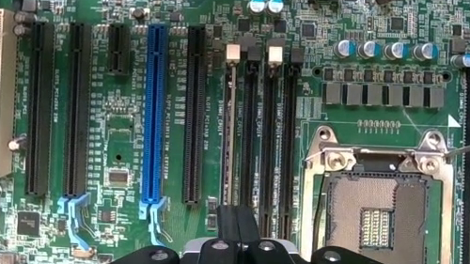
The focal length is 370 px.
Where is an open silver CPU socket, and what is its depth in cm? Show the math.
Position in the image: (375, 210)
Edges: (302, 203), (451, 208)
Apparent span = √((451 − 302)² + (208 − 203)²) = 149 px
Physical span ≈ 7.6 cm
Distance from the camera = focal length × physical span ÷ apparent span = 370 × 7.6 ÷ 149 = 18.9 cm
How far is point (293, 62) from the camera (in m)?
0.176
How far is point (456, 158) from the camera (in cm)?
18.9
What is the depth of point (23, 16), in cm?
18.8
